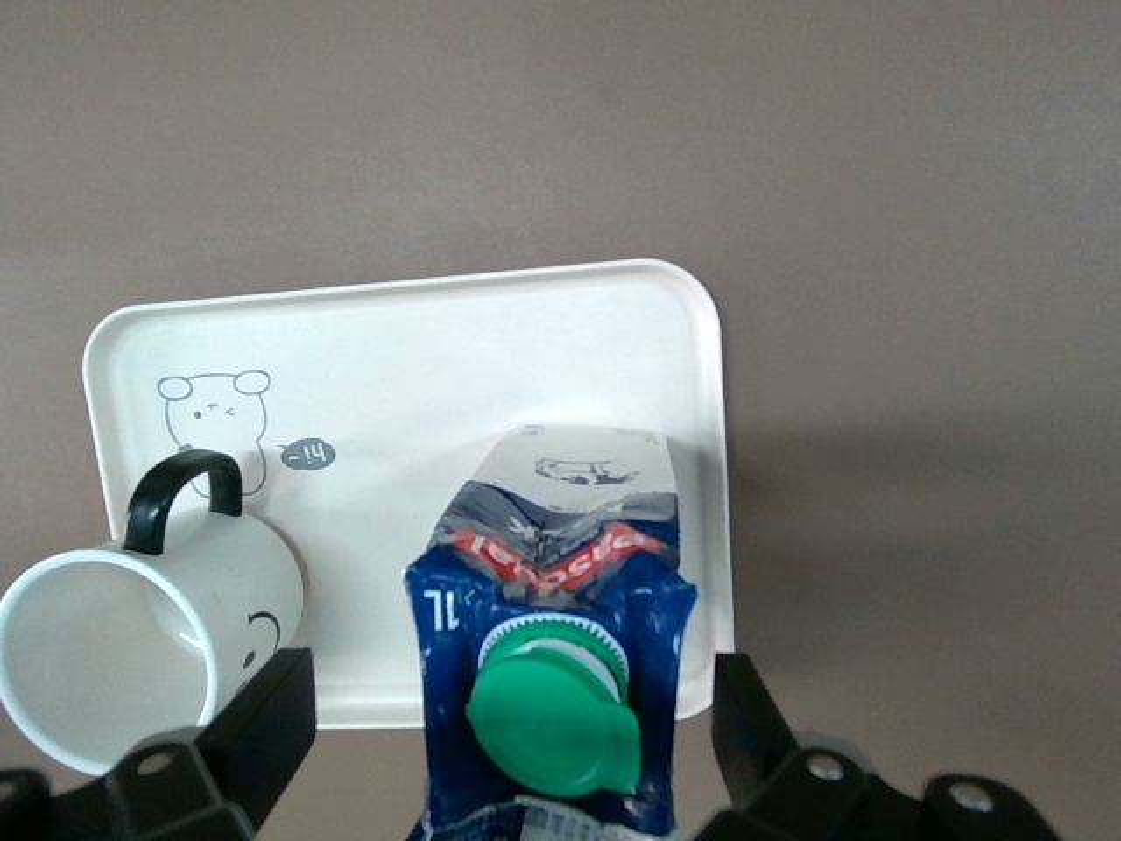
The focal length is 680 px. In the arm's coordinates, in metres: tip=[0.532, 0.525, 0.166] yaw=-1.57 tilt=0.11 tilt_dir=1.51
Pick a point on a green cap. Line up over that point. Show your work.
Green cap: pixel (542, 712)
Spot straight below the gripper: (520, 669)
Error right in the image ≈ 0.010 m
Error up in the image ≈ 0.009 m, after correcting for the viewing angle (in raw pixels, the point is below the landing spot)
Image right, in the arm's axes = (cos(yaw), sin(yaw)) = (cos(-1.57), sin(-1.57)) = (0.001, -1.000)
Image up, in the arm's axes = (-sin(yaw), cos(yaw)) = (1.000, 0.001)
Move = error right * image right + error up * image up = 0.010 * (0.001, -1.000) + 0.009 * (1.000, 0.001) = (0.009, -0.010) m
Target = tip + move = (0.532, 0.525) + (0.009, -0.010) = (0.541, 0.515) m
Length of the move = sqrt(0.009^2 + (-0.010)^2) = 0.013 m
Already lined up (within 0.02 m)? 0.013 < 0.02, so yes
